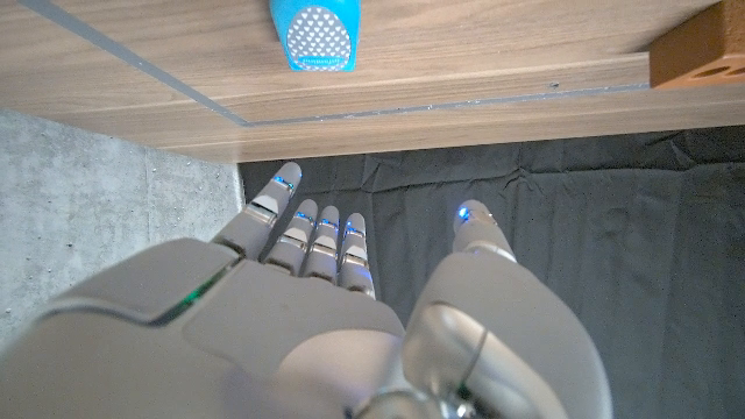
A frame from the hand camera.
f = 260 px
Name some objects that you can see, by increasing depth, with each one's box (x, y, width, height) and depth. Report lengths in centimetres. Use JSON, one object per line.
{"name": "blue plastic grater", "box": [270, 0, 91, 71], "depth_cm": 15.2}
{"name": "black cloth", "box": [295, 127, 450, 291], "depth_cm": 68.9}

